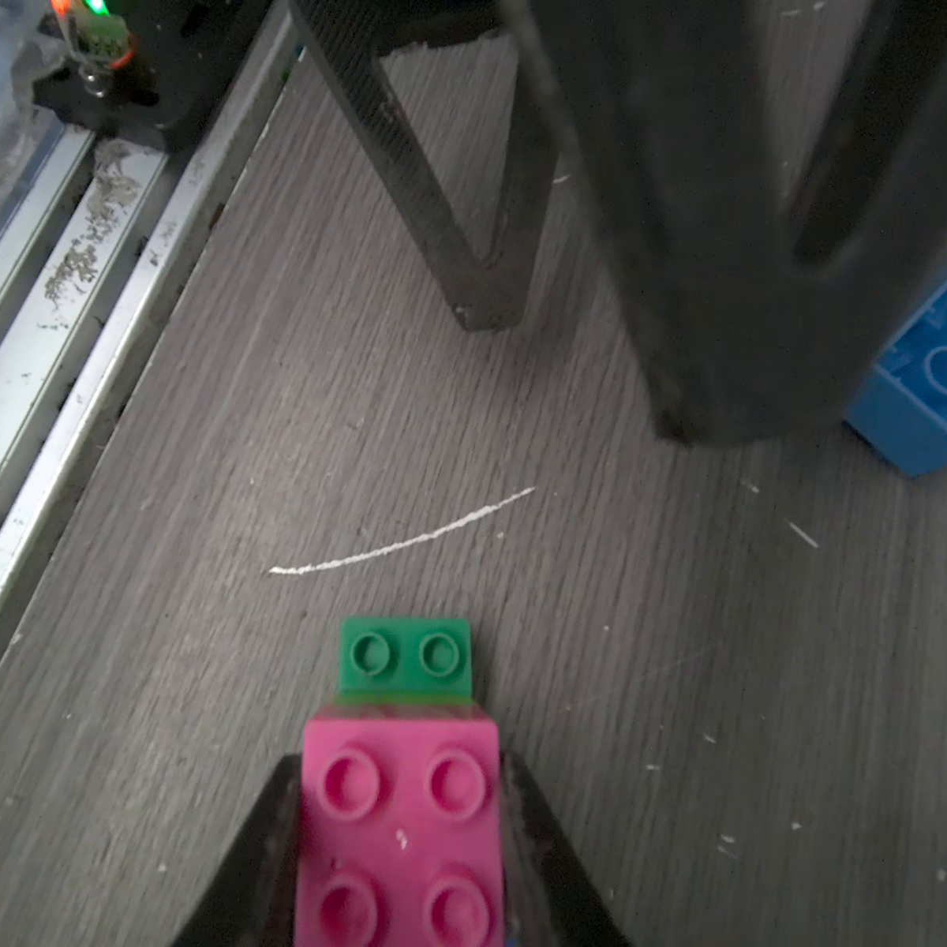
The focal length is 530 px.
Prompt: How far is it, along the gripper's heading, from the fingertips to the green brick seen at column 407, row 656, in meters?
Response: 0.031

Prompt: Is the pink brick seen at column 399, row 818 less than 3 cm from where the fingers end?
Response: yes

